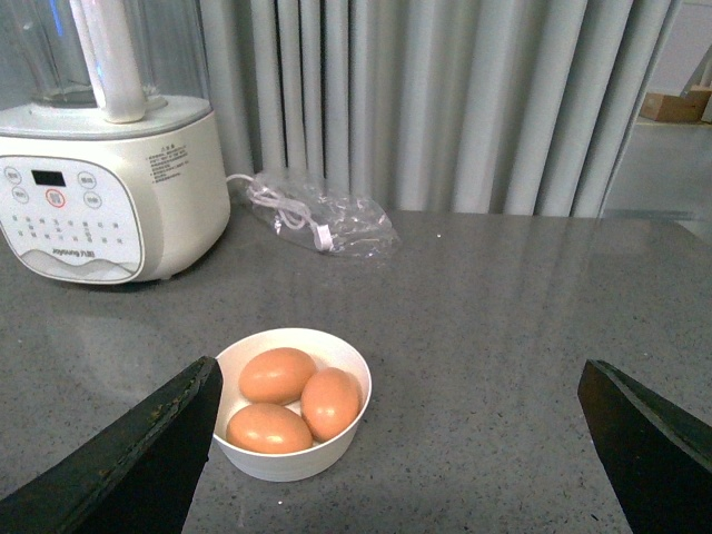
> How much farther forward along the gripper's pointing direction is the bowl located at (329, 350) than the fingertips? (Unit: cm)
19.4
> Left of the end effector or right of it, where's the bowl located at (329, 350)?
left
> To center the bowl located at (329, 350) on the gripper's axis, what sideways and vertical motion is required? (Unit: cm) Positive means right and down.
-2.9, 15.7
